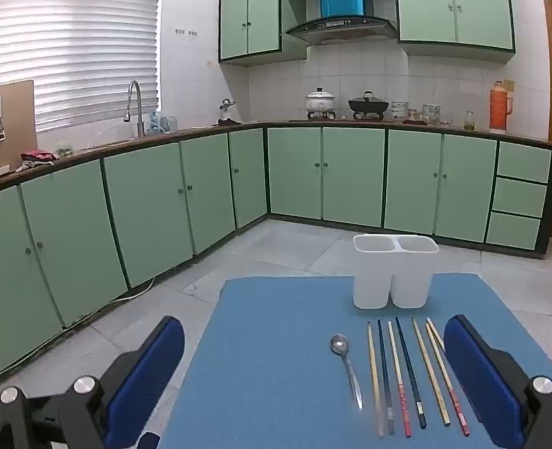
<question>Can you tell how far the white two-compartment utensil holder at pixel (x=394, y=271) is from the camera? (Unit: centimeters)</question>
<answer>51.2 centimeters</answer>
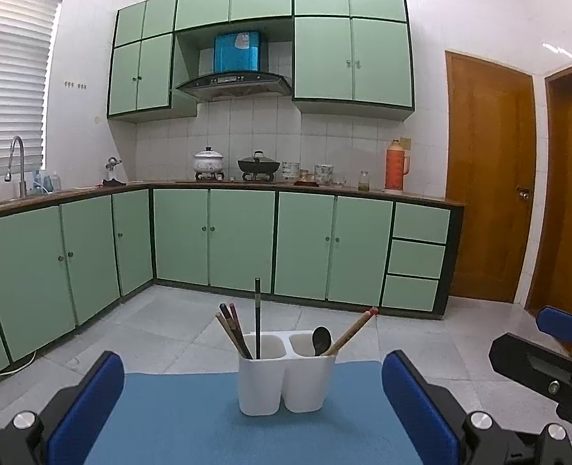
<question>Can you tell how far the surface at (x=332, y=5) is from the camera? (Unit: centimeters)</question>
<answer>174.4 centimeters</answer>
